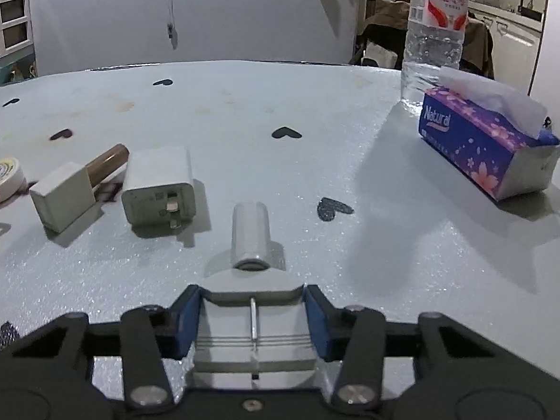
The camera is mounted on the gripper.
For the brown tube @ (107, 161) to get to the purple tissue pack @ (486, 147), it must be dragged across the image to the right.
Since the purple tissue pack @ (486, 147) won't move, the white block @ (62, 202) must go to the right in the image to meet it.
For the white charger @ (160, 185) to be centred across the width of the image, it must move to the right.
